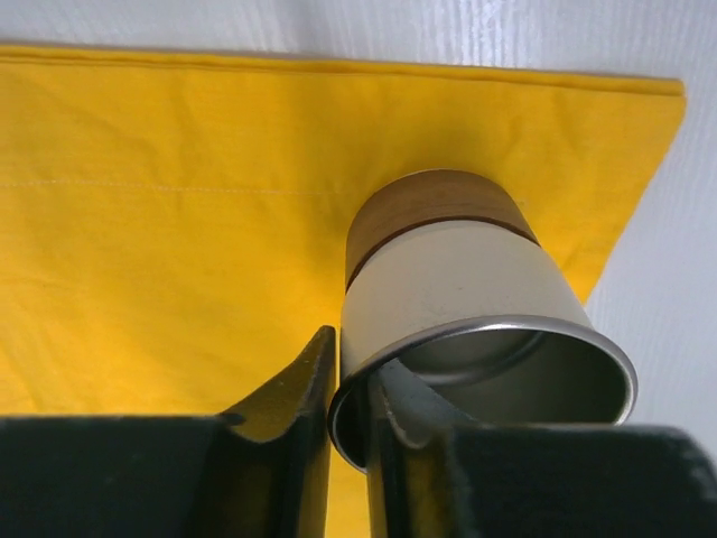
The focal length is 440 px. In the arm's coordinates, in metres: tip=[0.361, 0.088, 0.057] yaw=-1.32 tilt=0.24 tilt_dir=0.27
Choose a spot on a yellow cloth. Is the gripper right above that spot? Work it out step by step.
Yellow cloth: at (183, 191)
Spot straight below the gripper: (347, 332)
Gap right in the picture ≈ -0.061 m
Gap up in the picture ≈ 0.032 m
Picture right, in the arm's axes = (cos(yaw), sin(yaw)) = (cos(-1.32), sin(-1.32)) = (0.248, -0.969)
Picture up, in the arm's axes = (-sin(yaw), cos(yaw)) = (0.969, 0.248)
Move = gap right × picture right + gap up × picture up = -0.061 × (0.248, -0.969) + 0.032 × (0.969, 0.248) = (0.016, 0.067) m
New position = tip + move = (0.361, 0.088) + (0.016, 0.067) = (0.377, 0.155) m
Distance to move = √(0.016² + 0.067²) = 0.069 m
Lined up (within 0.02 m)? 0.069 ≥ 0.02, so no
